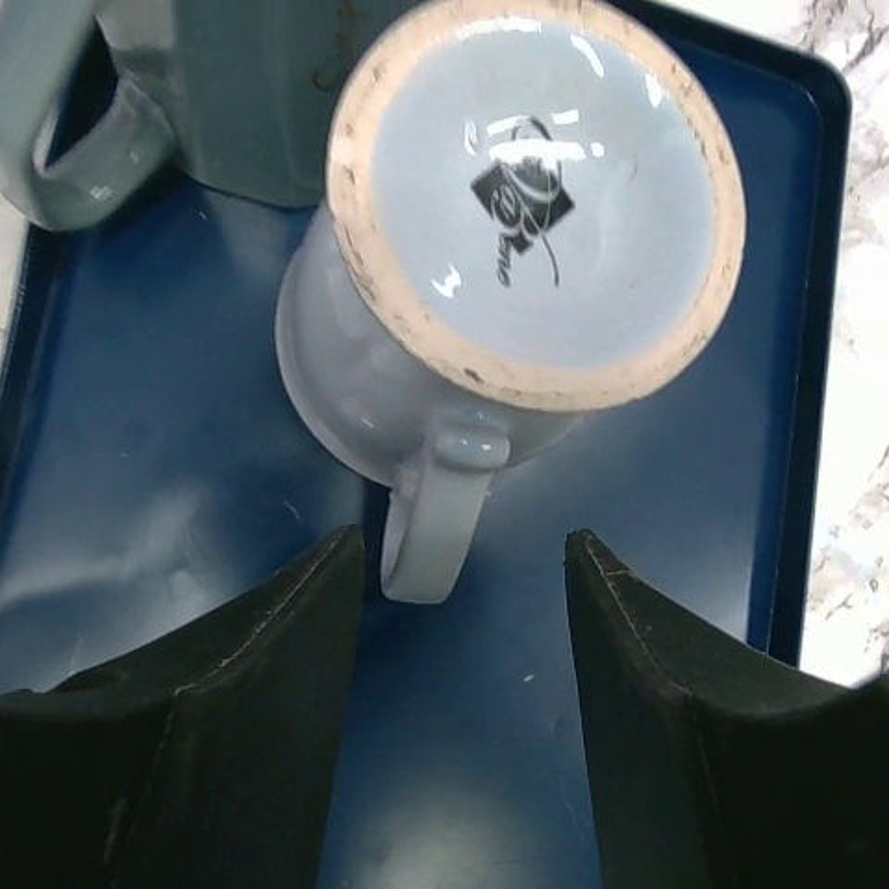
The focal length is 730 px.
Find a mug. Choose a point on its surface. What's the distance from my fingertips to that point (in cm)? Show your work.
Where the fingertips would meet: at (462, 545), depth ≈ 14.9 cm
Mug: at (515, 260), depth ≈ 10.8 cm
Forward = object depth - fingertip depth = 10.8 - 14.9 = -4.1 cm
Right of the fingertips ≈ 1.0 cm
Down from the fingertips ≈ -4.7 cm
Distance = sqrt(forward^2 + right^2 + down^2) = sqrt((-4.1)^2 + 1.0^2 + (-4.7)^2) = 6.3 cm
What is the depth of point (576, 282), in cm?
11.0
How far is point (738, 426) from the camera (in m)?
0.222
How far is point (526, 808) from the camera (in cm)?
19.8
